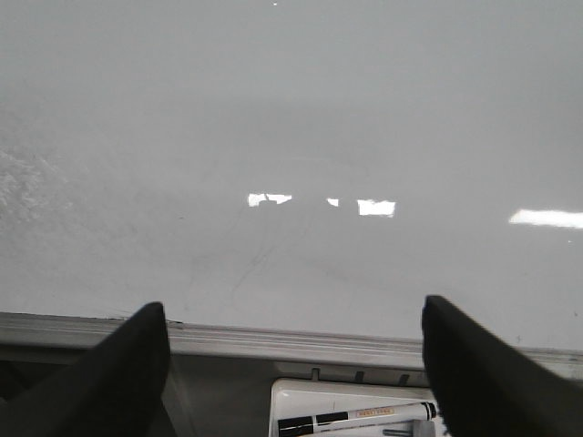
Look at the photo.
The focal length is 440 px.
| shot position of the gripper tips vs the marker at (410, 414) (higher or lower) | higher |
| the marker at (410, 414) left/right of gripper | right |
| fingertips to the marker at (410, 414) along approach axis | 0.214 m |
